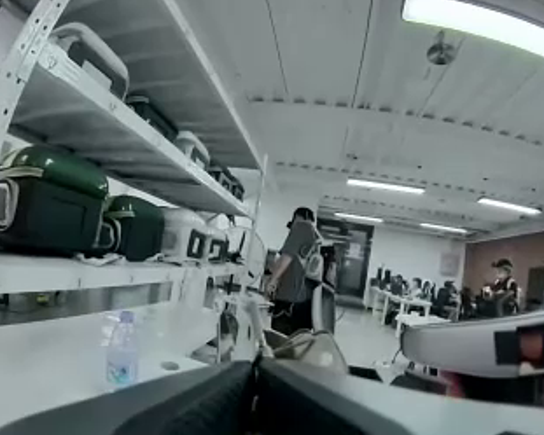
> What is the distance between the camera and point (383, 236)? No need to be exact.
5.5 m
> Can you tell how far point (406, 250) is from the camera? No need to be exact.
5.4 m
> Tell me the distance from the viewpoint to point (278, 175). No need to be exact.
4.9 m
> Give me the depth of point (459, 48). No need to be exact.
1.6 m
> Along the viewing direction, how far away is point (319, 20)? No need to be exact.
1.7 m
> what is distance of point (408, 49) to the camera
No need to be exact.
1.8 m
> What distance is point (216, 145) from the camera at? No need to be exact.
1.8 m
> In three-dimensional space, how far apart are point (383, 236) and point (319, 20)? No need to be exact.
4.6 m
